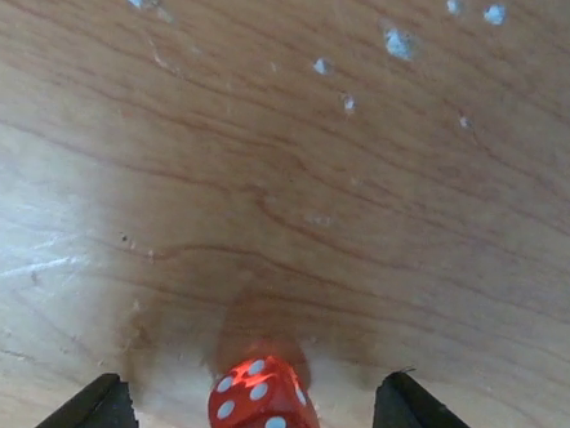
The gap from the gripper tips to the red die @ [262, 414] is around 8 mm.
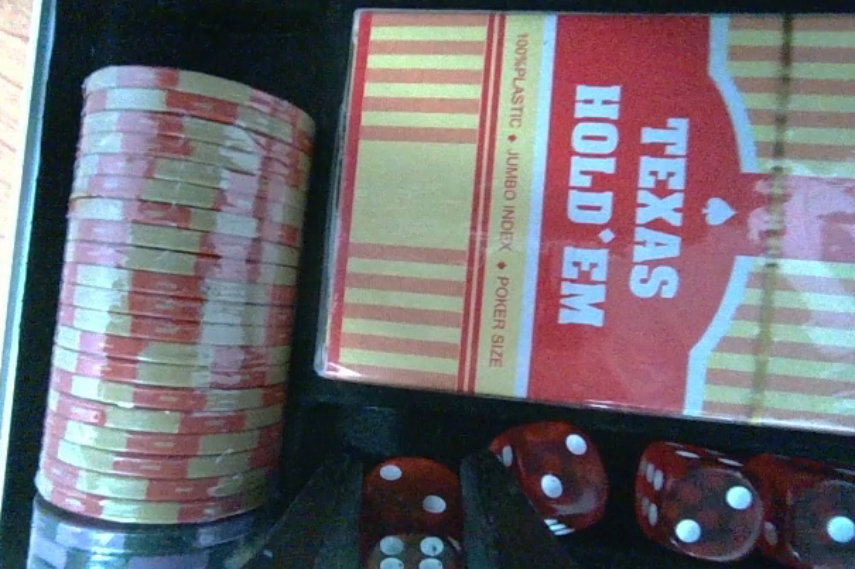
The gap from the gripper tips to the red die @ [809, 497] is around 64 mm.
